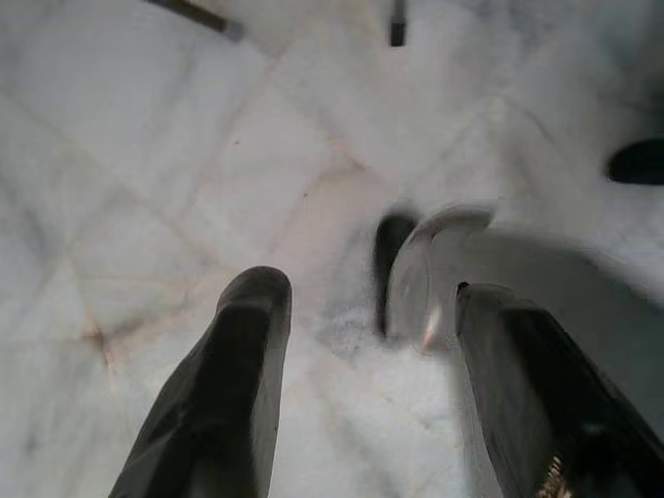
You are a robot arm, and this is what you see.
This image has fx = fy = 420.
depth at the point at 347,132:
625mm
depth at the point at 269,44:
621mm
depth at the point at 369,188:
629mm
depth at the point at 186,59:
630mm
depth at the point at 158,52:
632mm
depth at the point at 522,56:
604mm
